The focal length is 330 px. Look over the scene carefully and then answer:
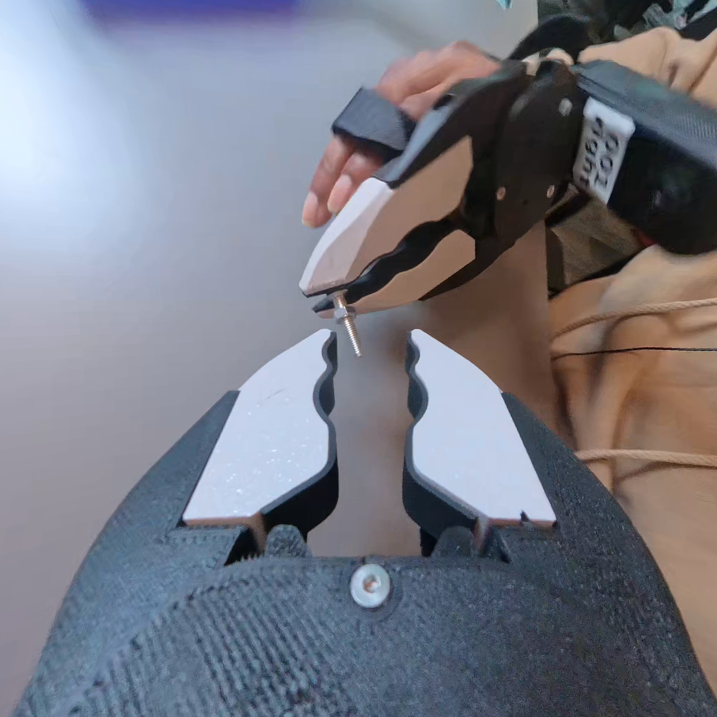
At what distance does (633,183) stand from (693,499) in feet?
0.635

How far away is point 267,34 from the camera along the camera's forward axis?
256 millimetres

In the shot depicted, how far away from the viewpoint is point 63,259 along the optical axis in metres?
0.175

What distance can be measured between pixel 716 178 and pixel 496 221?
8.0 cm

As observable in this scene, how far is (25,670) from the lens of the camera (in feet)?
0.457

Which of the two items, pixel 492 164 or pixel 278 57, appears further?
pixel 278 57

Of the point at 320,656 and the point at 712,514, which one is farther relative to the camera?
the point at 712,514

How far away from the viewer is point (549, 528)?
6.1 cm

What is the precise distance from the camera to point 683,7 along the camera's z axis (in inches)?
90.64

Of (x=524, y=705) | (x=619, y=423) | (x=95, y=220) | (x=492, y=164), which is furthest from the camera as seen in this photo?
(x=619, y=423)

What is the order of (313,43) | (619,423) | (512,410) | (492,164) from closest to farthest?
(512,410) → (492,164) → (619,423) → (313,43)

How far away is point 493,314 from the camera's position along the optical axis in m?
0.285

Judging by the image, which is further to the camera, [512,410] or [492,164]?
[492,164]

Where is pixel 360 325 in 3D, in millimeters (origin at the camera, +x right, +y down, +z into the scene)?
(2, -23, 233)

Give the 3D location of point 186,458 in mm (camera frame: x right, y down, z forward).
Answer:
(-38, 22, 76)

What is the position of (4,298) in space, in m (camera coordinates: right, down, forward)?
(-0.164, -0.028, 0.163)

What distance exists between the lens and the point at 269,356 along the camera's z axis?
204 mm

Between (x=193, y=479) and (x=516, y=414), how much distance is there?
3.05 inches

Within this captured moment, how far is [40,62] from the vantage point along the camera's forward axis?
7.49 inches

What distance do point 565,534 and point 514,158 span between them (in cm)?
15.5

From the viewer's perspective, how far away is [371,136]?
140mm

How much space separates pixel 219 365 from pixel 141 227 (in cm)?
8.8

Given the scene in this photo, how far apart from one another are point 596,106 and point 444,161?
7.5 cm
